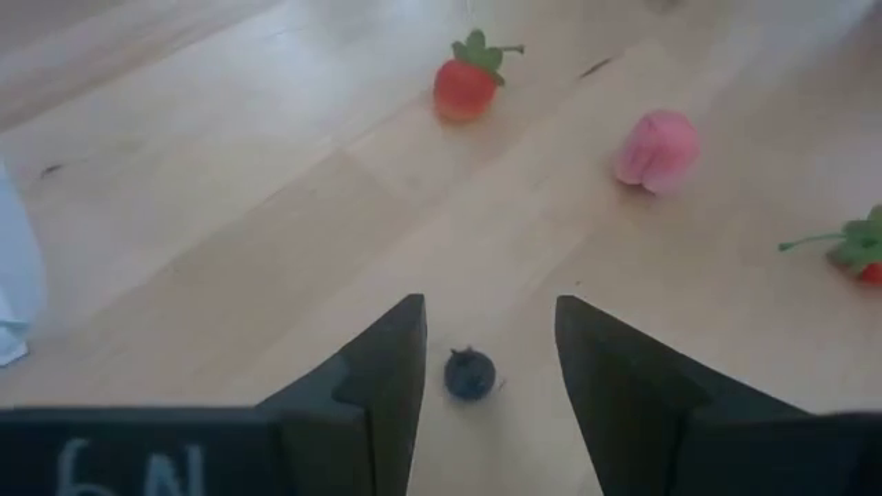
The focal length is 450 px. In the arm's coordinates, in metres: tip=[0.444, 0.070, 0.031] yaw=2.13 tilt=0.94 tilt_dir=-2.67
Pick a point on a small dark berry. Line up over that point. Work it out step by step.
Small dark berry: pixel (469, 372)
Going straight down, the gripper lands at: (461, 369)
Gap right in the image ≈ 0.003 m
Gap up in the image ≈ -0.002 m
Image right, in the arm's axes = (cos(yaw), sin(yaw)) = (cos(2.13), sin(2.13)) = (-0.531, 0.848)
Image up, in the arm's axes = (-sin(yaw), cos(yaw)) = (-0.848, -0.531)
Move = gap right × image right + gap up × image up = 0.003 × (-0.531, 0.848) + (-0.002) × (-0.848, -0.531) = (0.000, 0.004) m
Target = tip + move = (0.444, 0.070) + (0.000, 0.004) = (0.444, 0.074) m
Length of the move = √(0.000² + 0.004²) = 0.004 m
Lined up already (within 0.02 m)? 0.004 < 0.02, so yes
